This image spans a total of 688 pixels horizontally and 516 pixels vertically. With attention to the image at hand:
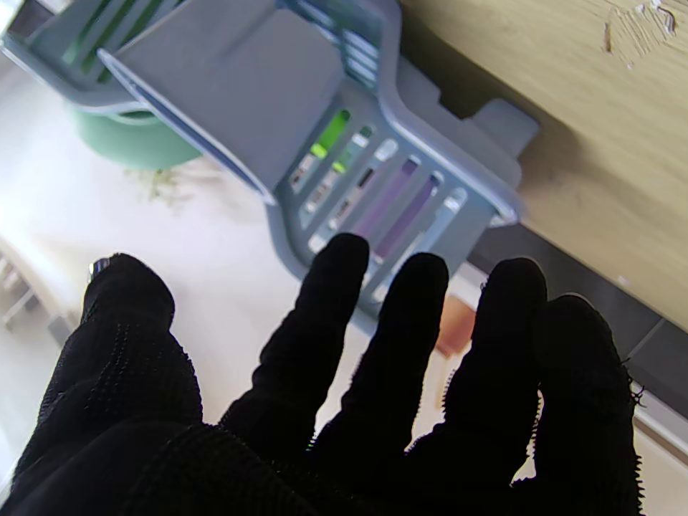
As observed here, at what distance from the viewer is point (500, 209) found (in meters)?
0.279

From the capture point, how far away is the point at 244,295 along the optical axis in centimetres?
77.8

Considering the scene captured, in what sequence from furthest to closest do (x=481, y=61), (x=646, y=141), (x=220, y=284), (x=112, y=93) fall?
(x=220, y=284), (x=112, y=93), (x=481, y=61), (x=646, y=141)

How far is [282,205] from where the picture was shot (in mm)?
288

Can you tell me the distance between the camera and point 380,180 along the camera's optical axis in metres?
0.290

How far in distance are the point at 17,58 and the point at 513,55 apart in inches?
15.03

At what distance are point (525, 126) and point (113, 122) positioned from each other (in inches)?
12.67

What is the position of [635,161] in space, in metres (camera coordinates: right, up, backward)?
(0.183, 0.060, -0.253)

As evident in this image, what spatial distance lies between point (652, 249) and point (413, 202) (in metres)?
0.236

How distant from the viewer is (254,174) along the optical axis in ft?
0.786

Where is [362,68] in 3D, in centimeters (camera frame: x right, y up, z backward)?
(1.5, 15.3, -32.0)

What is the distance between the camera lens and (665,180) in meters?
0.250

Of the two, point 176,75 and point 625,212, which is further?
point 625,212

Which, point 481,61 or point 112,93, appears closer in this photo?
point 481,61

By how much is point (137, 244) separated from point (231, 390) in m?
0.396

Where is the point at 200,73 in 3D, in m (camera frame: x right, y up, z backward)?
(-0.087, 0.111, -0.235)

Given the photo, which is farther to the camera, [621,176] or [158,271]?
[158,271]

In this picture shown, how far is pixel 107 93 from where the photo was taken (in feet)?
1.005

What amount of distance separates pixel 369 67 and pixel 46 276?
0.976m

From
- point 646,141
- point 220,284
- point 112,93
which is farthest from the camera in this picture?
point 220,284

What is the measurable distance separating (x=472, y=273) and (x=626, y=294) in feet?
0.677

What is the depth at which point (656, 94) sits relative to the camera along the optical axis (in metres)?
0.191

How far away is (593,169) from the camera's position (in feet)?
0.983
